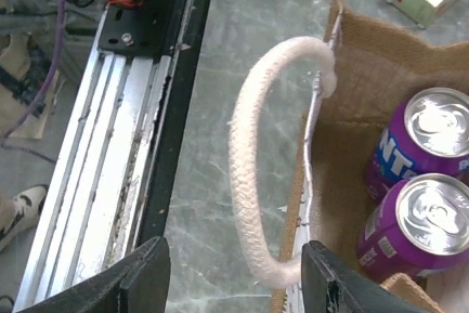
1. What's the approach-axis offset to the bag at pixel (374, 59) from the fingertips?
Projected onto the approach axis, the distance from the fingertips to the bag at pixel (374, 59) comes to 17.9 centimeters.
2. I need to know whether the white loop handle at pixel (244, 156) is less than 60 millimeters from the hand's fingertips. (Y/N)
Y
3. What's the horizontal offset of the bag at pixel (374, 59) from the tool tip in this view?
The lateral shift required before the jaws line up with the bag at pixel (374, 59) is 8.7 centimeters right.
